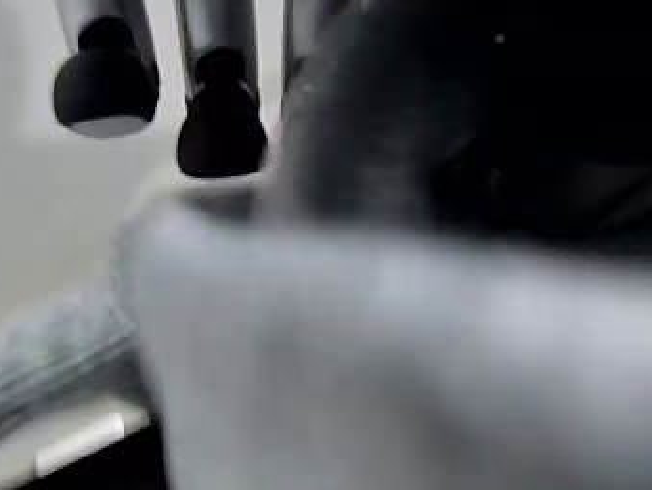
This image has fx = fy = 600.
From the camera, how far is the spot at pixel column 153, row 334, in inches? A rough figure will do. -> About 3 in
how far away is the spot at pixel column 222, row 245 from the spot at pixel column 599, row 198
[inches] A rough figure will do. -> About 2 in
Looking at this photo, what's the depth of the spot at pixel column 599, row 198, in inches? A rough figure will do. -> About 3 in
depth from camera for the spot at pixel column 421, row 69
[inches] A rough figure will do. -> About 3 in
